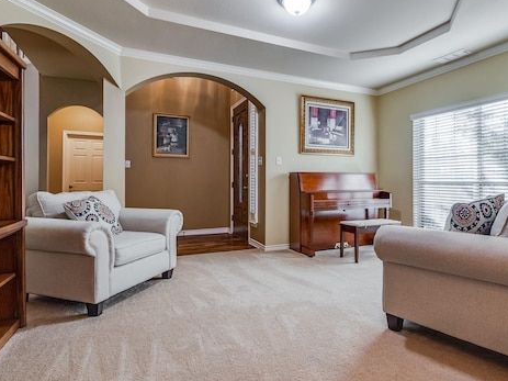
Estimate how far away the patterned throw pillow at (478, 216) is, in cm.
178.4
